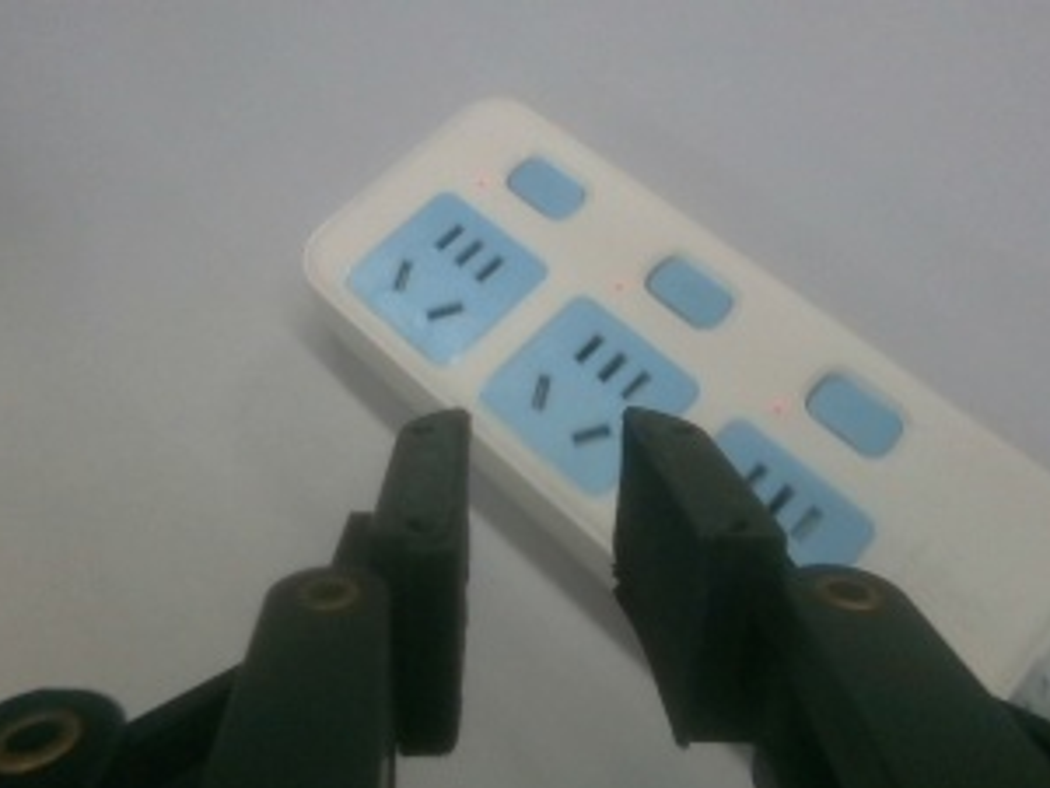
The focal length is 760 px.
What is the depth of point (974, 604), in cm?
13.8
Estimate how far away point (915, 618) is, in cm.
6.7
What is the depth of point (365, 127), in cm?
22.6
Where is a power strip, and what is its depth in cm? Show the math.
Pixel: (526, 288)
Edge pixels: (363, 197), (1025, 667)
Apparent size = √((1025 − 363)² + (667 − 197)²) = 812 px
Physical size ≈ 16.5 cm
Depth = focal length × physical size ÷ apparent size = 760 × 16.5 ÷ 812 = 15.4 cm
